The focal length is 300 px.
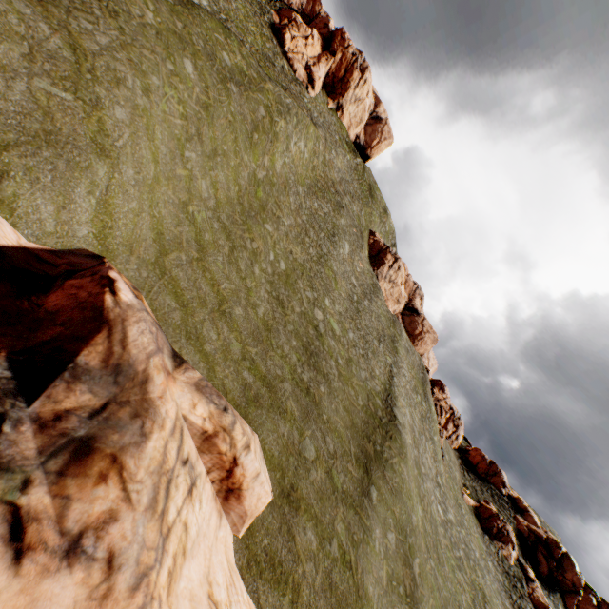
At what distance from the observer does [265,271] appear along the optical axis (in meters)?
23.6

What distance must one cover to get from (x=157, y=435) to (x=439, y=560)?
94.4ft

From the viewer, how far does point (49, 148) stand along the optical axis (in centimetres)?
981

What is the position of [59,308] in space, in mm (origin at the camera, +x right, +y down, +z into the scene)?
(-6353, 111, 7895)

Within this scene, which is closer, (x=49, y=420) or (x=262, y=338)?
(x=49, y=420)

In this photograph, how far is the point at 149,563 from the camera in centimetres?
621

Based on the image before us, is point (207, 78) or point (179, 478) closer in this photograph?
point (179, 478)

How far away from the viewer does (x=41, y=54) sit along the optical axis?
10.3m

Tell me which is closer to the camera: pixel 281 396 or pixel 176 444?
pixel 176 444

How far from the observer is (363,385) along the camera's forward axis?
2869 cm

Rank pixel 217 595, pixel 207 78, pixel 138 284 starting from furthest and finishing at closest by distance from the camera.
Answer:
pixel 207 78 → pixel 138 284 → pixel 217 595

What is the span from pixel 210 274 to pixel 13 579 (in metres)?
14.2

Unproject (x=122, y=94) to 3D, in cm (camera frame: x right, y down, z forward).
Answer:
(-766, -882, 1280)

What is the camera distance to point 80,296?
8062mm

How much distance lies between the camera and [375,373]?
32.8m

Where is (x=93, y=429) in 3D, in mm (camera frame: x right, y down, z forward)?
(-4653, 2763, 6723)

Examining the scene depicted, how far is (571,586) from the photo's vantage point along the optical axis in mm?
42938

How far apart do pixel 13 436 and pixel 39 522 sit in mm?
1674

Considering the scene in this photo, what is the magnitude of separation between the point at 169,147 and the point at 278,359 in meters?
13.6

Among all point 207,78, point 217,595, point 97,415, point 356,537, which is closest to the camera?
point 97,415

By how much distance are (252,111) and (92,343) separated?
25.8 m

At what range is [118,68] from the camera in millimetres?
12953

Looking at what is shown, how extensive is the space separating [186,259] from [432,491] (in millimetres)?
33688
